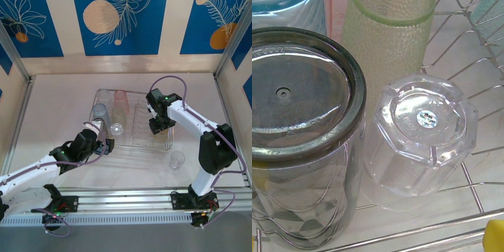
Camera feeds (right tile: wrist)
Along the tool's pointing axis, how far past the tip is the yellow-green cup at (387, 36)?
About 10.6 centimetres along the axis.
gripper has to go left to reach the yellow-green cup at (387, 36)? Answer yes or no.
no
